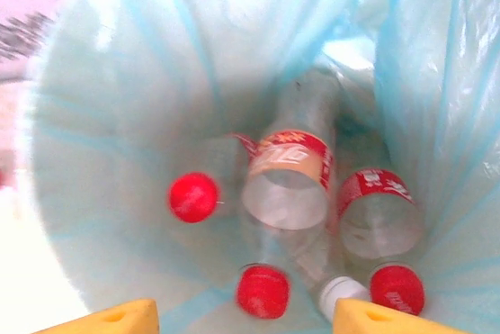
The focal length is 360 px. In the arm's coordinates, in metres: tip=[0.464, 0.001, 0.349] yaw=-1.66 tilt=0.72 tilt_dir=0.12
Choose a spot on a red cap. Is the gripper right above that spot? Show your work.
Red cap: pixel (263, 290)
Spot straight below the gripper: (276, 293)
Error right in the picture ≈ -0.006 m
Error up in the picture ≈ 0.001 m
Picture right, in the arm's axes = (cos(yaw), sin(yaw)) = (cos(-1.66), sin(-1.66)) = (-0.089, -0.996)
Picture up, in the arm's axes = (-sin(yaw), cos(yaw)) = (0.996, -0.089)
Move = error right × picture right + error up × picture up = -0.006 × (-0.089, -0.996) + 0.001 × (0.996, -0.089) = (0.002, 0.006) m
New position = tip + move = (0.464, 0.001) + (0.002, 0.006) = (0.466, 0.007) m
Length of the move = √(0.002² + 0.006²) = 0.006 m
Lined up (within 0.02 m)? 0.006 < 0.02, so yes
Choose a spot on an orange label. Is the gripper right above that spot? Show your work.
Orange label: pixel (291, 150)
Spot straight below the gripper: (276, 293)
Error right in the picture ≈ 0.011 m
Error up in the picture ≈ 0.095 m
Picture right, in the arm's axes = (cos(yaw), sin(yaw)) = (cos(-1.66), sin(-1.66)) = (-0.089, -0.996)
Picture up, in the arm's axes = (-sin(yaw), cos(yaw)) = (0.996, -0.089)
Move = error right × picture right + error up × picture up = 0.011 × (-0.089, -0.996) + 0.095 × (0.996, -0.089) = (0.094, -0.019) m
New position = tip + move = (0.464, 0.001) + (0.094, -0.019) = (0.558, -0.018) m
Length of the move = √(0.094² + (-0.019)²) = 0.096 m
Lined up (within 0.02 m)? 0.096 ≥ 0.02, so no
